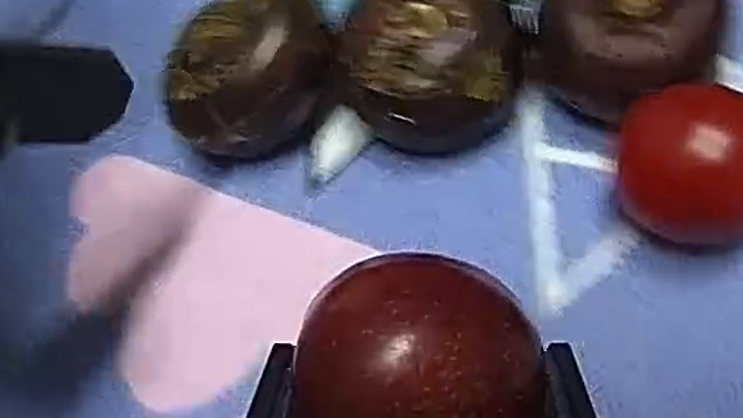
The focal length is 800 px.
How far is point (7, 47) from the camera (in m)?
0.110
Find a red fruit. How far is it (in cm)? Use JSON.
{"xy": [702, 152], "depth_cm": 12.6}
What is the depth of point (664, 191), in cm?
12.9
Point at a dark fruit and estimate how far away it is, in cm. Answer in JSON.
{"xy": [416, 379], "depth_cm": 9.7}
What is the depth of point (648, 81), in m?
0.142
